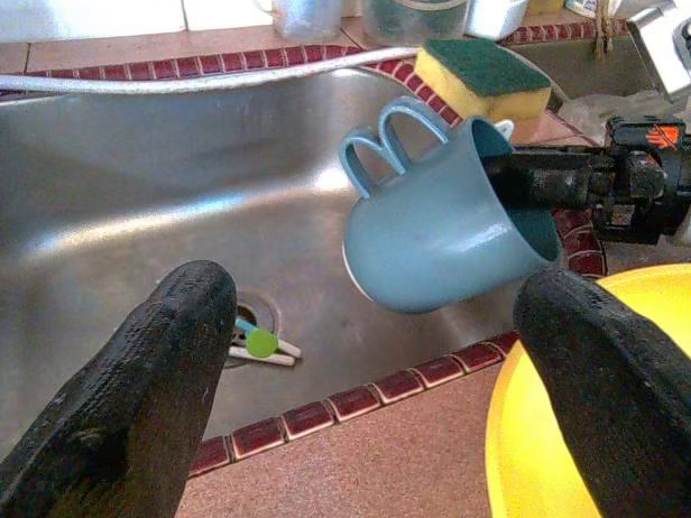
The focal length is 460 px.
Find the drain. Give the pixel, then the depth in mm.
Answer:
(270, 312), 392 mm

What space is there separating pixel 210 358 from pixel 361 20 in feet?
1.34

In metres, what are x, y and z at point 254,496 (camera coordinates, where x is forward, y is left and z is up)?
(0.151, 0.031, -0.080)

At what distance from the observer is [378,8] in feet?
1.26

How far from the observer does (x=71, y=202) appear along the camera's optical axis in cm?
38.4

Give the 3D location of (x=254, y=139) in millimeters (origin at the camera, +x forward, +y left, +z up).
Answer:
(422, 86, 113)

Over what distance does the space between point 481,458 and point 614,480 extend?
0.10m

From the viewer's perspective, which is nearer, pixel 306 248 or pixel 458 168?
pixel 458 168

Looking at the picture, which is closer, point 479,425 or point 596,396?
point 596,396

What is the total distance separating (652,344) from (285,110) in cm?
38.7

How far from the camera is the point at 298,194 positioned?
0.47 m

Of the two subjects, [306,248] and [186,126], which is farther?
[306,248]

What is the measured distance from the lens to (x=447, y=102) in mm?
350

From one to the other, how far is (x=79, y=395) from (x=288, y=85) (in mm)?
377

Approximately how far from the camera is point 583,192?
0.22m

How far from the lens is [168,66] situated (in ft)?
1.20

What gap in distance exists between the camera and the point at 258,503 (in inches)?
5.87

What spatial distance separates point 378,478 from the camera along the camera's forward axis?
0.16 metres
